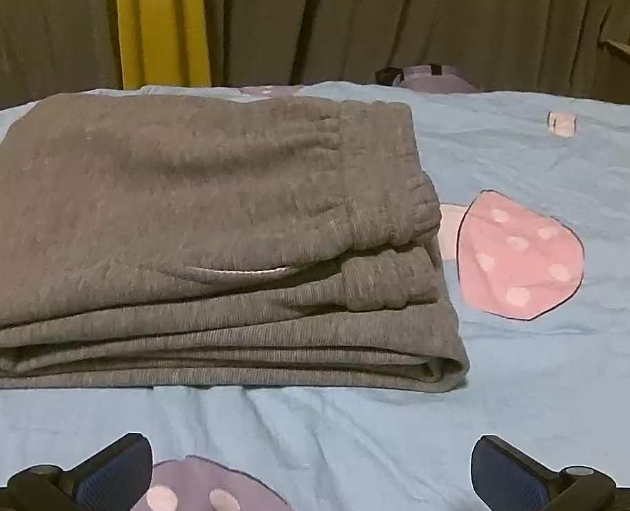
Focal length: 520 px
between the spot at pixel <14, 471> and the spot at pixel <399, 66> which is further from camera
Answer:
spot at pixel <399, 66>
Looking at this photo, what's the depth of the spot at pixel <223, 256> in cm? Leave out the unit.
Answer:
24.1
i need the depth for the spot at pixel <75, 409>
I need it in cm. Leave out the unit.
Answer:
23.0
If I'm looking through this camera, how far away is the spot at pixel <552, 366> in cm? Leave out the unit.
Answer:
26.2
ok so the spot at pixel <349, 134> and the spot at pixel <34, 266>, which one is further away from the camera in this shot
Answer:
spot at pixel <349, 134>
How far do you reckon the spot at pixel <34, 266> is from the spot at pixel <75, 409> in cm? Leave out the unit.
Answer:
8.3
